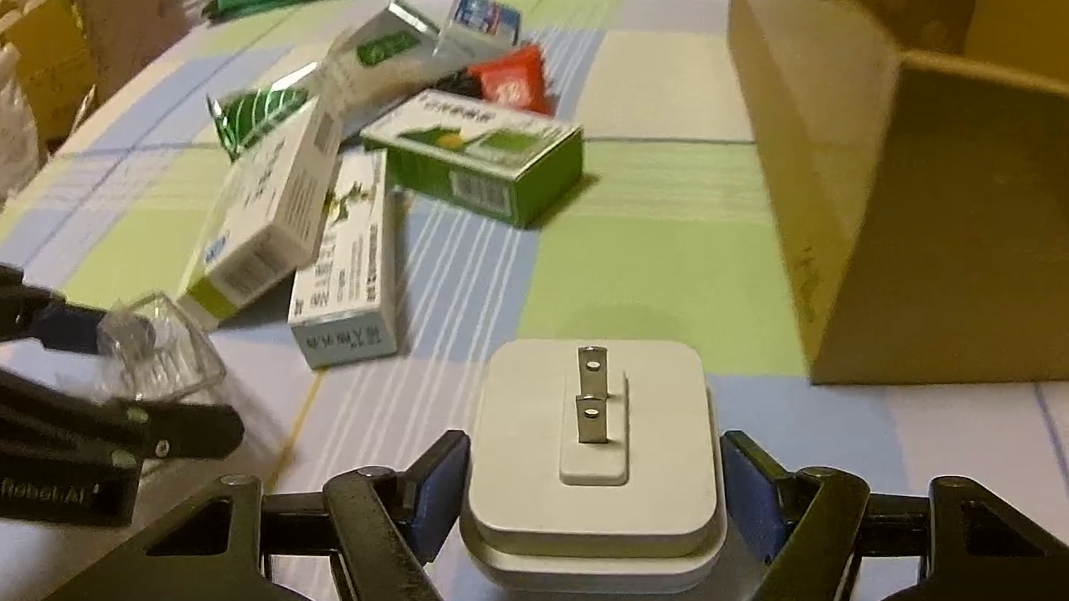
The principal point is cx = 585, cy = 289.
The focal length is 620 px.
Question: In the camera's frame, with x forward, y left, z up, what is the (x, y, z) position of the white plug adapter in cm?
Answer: (12.0, 0.0, -3.9)

